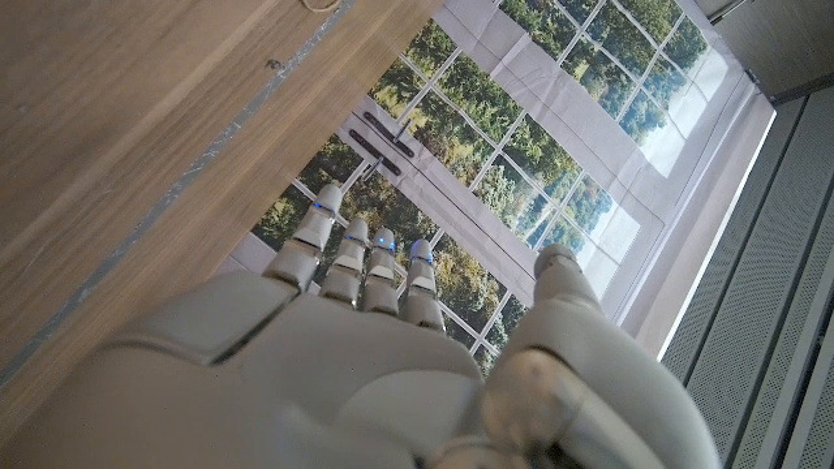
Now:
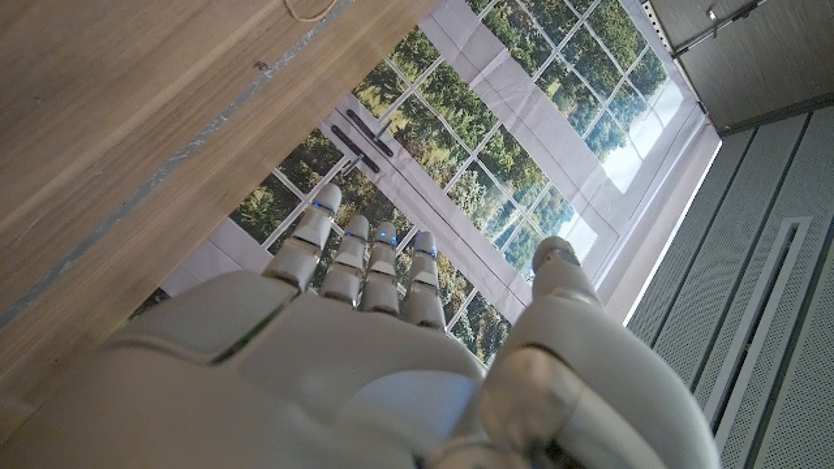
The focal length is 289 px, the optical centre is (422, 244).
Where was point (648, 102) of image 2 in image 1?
[687, 75]
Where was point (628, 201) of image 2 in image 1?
[672, 185]
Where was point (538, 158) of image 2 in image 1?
[569, 146]
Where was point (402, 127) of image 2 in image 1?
[421, 125]
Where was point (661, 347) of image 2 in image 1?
[712, 345]
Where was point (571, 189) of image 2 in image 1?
[607, 177]
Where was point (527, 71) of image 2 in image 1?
[550, 54]
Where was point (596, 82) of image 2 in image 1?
[627, 60]
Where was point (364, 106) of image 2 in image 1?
[381, 107]
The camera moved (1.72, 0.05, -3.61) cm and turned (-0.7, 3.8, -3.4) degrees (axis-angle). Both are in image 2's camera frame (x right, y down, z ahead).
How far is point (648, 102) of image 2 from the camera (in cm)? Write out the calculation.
Match in image 1: (687, 75)
Lens distortion: small, but non-square pixels can throw off triangulation
Depth ≈ 87.4 cm
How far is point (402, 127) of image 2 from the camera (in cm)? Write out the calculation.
Match in image 1: (421, 125)
Lens distortion: small, but non-square pixels can throw off triangulation
Depth ≈ 64.6 cm
